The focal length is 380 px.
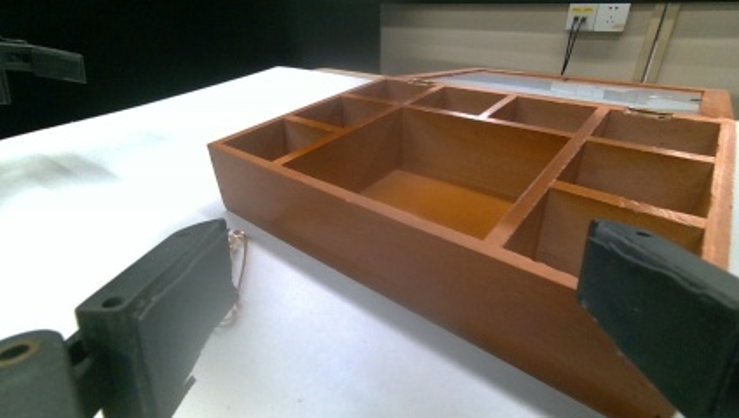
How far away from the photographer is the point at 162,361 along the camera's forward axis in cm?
6.3

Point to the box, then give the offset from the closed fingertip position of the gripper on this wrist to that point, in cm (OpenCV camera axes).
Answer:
[488,190], offset (7.5, -2.2, 15.1)

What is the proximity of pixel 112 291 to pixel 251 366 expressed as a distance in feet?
0.371

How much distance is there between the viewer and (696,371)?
63 mm

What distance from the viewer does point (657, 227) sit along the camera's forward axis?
0.485ft

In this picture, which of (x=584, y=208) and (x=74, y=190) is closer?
(x=584, y=208)

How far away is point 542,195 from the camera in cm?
16.6

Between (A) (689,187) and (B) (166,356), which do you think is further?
(A) (689,187)

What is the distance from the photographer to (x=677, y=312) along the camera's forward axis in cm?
6.5

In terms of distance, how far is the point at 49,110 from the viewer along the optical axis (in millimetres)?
674

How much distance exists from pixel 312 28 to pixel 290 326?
1.063 m

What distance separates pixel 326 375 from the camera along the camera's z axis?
0.506 ft

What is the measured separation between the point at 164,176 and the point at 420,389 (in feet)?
0.934

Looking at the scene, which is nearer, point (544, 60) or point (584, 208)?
point (584, 208)

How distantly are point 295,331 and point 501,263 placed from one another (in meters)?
0.098

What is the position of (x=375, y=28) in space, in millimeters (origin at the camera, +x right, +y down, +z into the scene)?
(26, -613, 1273)

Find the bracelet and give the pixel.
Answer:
(234, 262)

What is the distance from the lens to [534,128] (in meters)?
0.230

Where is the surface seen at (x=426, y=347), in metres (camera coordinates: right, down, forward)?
(0.025, 0.059, 0.162)
